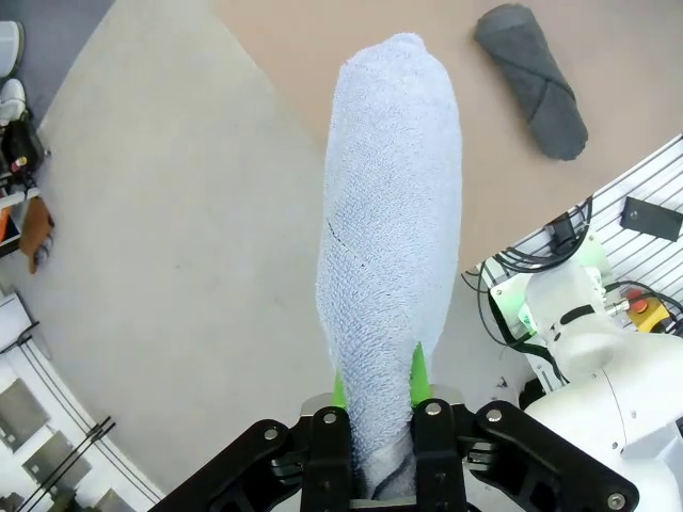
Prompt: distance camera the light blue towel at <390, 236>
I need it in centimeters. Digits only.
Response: 13.8

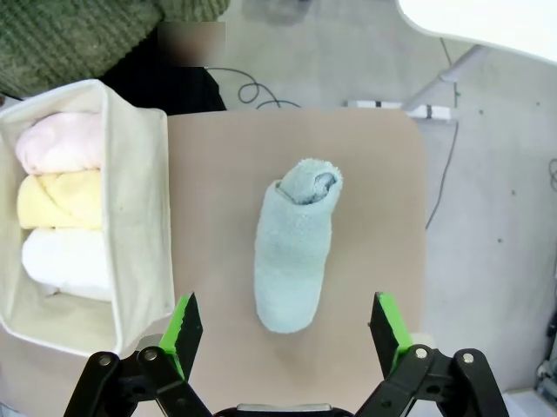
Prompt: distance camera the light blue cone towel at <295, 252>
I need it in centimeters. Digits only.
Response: 23.4

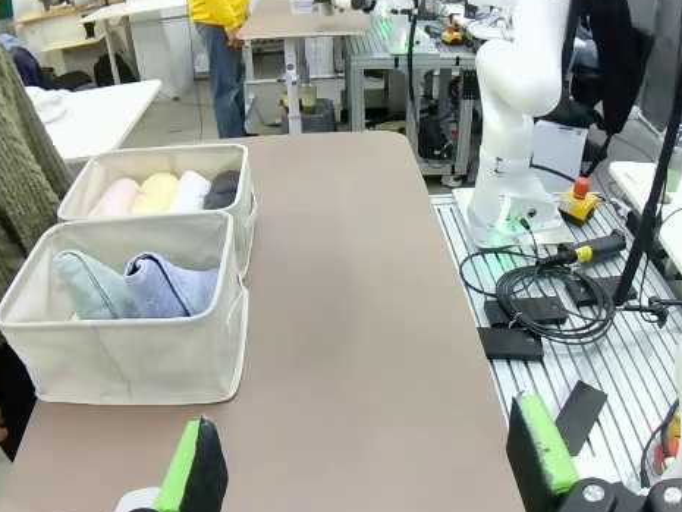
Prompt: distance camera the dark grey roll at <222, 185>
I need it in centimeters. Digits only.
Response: 88.5

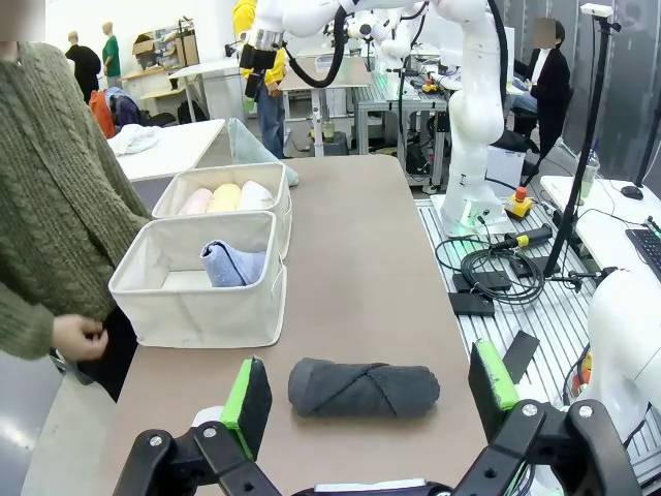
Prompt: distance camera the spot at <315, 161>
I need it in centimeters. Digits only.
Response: 120.0

